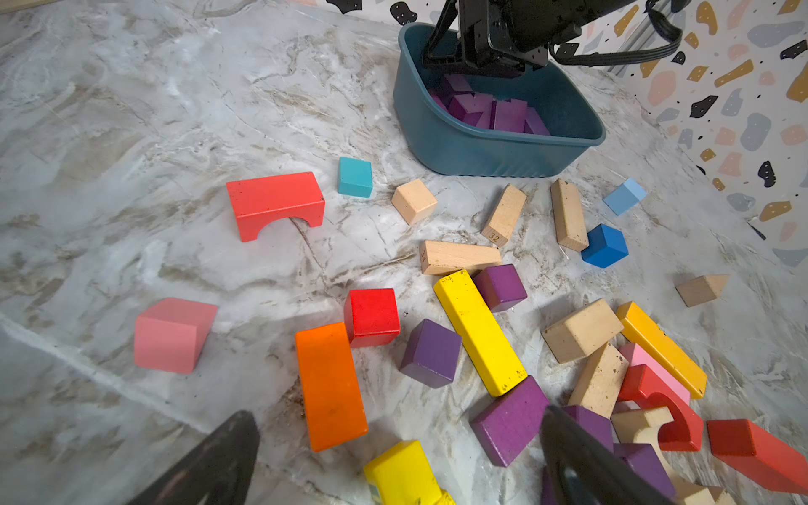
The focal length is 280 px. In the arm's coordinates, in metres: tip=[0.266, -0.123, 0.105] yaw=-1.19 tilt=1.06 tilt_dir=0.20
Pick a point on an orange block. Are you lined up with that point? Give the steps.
Orange block: at (332, 397)
Spot straight below the gripper: (362, 432)
Error right in the image ≈ -0.018 m
Error up in the image ≈ 0.015 m
Image right, in the arm's axes = (cos(yaw), sin(yaw)) = (cos(-1.19), sin(-1.19)) = (0.372, -0.928)
Image up, in the arm's axes = (-sin(yaw), cos(yaw)) = (0.928, 0.372)
Move = error right × image right + error up × image up = -0.018 × (0.372, -0.928) + 0.015 × (0.928, 0.372) = (0.007, 0.022) m
New position = tip + move = (0.266, -0.123) + (0.007, 0.022) = (0.273, -0.101) m
Distance to move = √(0.007² + 0.022²) = 0.023 m
Lined up (within 0.02 m)? 0.023 ≥ 0.02, so no
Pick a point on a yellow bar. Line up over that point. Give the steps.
Yellow bar: at (492, 354)
Spot straight below the gripper: (362, 432)
Error right in the image ≈ 0.096 m
Error up in the image ≈ 0.048 m
Image right, in the arm's axes = (cos(yaw), sin(yaw)) = (cos(-1.19), sin(-1.19)) = (0.372, -0.928)
Image up, in the arm's axes = (-sin(yaw), cos(yaw)) = (0.928, 0.372)
Move = error right × image right + error up × image up = 0.096 × (0.372, -0.928) + 0.048 × (0.928, 0.372) = (0.080, -0.071) m
New position = tip + move = (0.266, -0.123) + (0.080, -0.071) = (0.346, -0.194) m
Distance to move = √(0.080² + (-0.071)²) = 0.107 m
Already lined up (within 0.02 m)? 0.107 ≥ 0.02, so no
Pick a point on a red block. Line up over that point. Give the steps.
Red block: at (267, 198)
Spot straight below the gripper: (362, 432)
Error right in the image ≈ -0.073 m
Error up in the image ≈ 0.124 m
Image right, in the arm's axes = (cos(yaw), sin(yaw)) = (cos(-1.19), sin(-1.19)) = (0.372, -0.928)
Image up, in the arm's axes = (-sin(yaw), cos(yaw)) = (0.928, 0.372)
Move = error right × image right + error up × image up = -0.073 × (0.372, -0.928) + 0.124 × (0.928, 0.372) = (0.088, 0.114) m
New position = tip + move = (0.266, -0.123) + (0.088, 0.114) = (0.354, -0.009) m
Distance to move = √(0.088² + 0.114²) = 0.144 m
Already lined up (within 0.02 m)? 0.144 ≥ 0.02, so no
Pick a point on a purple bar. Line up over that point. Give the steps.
Purple bar: at (506, 426)
Spot straight below the gripper: (362, 432)
Error right in the image ≈ 0.099 m
Error up in the image ≈ 0.005 m
Image right, in the arm's axes = (cos(yaw), sin(yaw)) = (cos(-1.19), sin(-1.19)) = (0.372, -0.928)
Image up, in the arm's axes = (-sin(yaw), cos(yaw)) = (0.928, 0.372)
Move = error right × image right + error up × image up = 0.099 × (0.372, -0.928) + 0.005 × (0.928, 0.372) = (0.041, -0.090) m
New position = tip + move = (0.266, -0.123) + (0.041, -0.090) = (0.307, -0.213) m
Distance to move = √(0.041² + (-0.090)²) = 0.099 m
Already lined up (within 0.02 m)? 0.099 ≥ 0.02, so no
